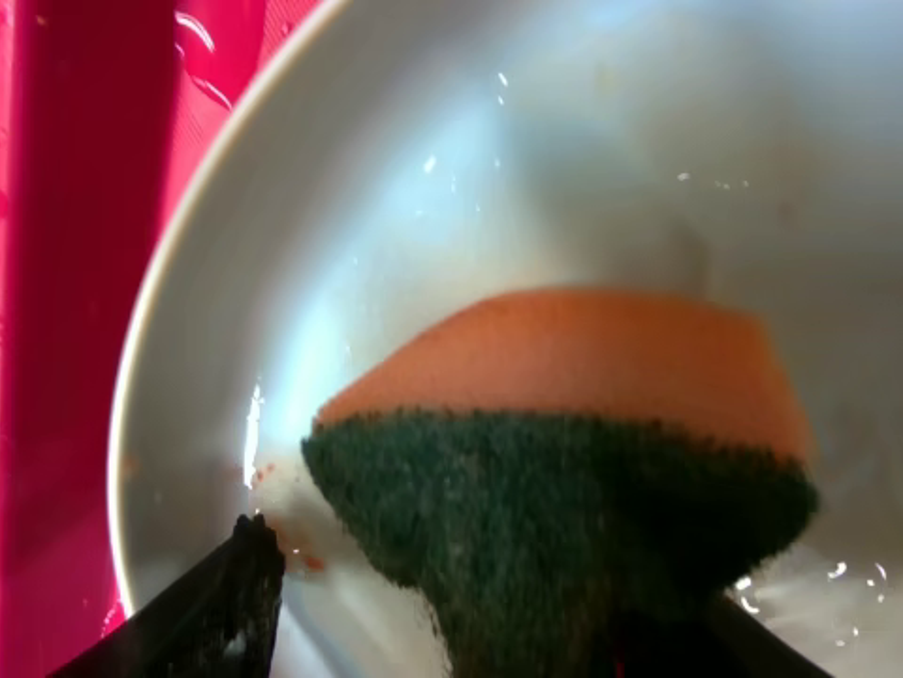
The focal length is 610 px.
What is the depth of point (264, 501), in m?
0.09
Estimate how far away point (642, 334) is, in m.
0.08
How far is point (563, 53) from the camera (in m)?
0.07
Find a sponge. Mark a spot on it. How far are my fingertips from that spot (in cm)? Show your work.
Where the fingertips would meet: pixel (438, 557), depth ≈ 9.5 cm
Sponge: pixel (554, 462), depth ≈ 7.8 cm
Forward = object depth − fingertip depth = 7.8 − 9.5 = -1.7 cm
Right of the fingertips ≈ 1.5 cm
Down from the fingertips ≈ -1.8 cm
Distance = √(forward² + right² + down²) = √((-1.7)² + 1.5² + (-1.8)²) = 2.9 cm
